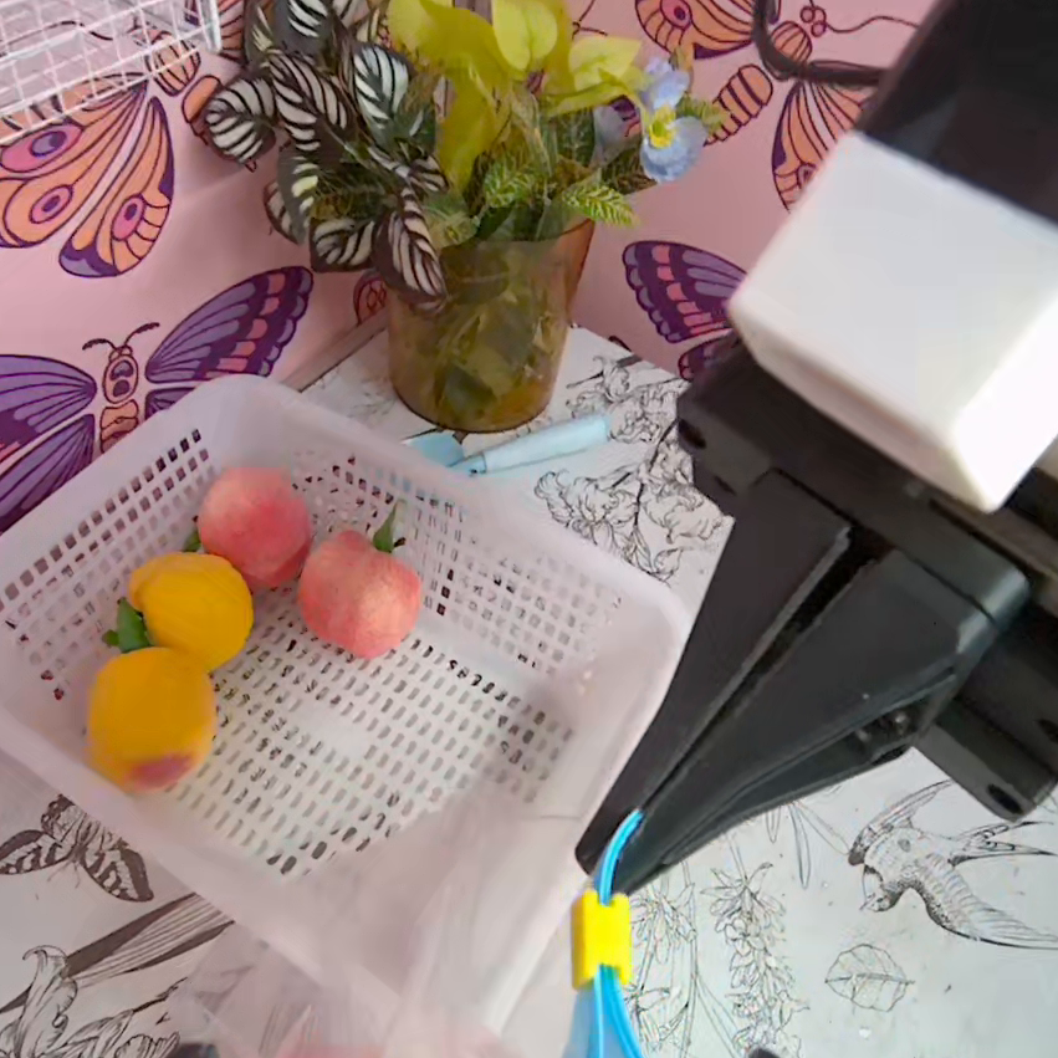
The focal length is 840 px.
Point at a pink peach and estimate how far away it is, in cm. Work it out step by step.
Pixel: (358, 597)
Edge pixels: (305, 568), (416, 623)
Span in pixels = √((416 - 305)² + (623 - 568)²) = 124 px
Real span ≈ 7.4 cm
Distance from the camera = focal length × real span / span in pixels = 840 × 7.4 / 124 = 50.1 cm
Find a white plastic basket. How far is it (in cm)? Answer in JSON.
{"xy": [507, 706], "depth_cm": 54.1}
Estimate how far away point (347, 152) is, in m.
0.480
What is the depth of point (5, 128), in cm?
44.5
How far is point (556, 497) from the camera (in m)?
0.657
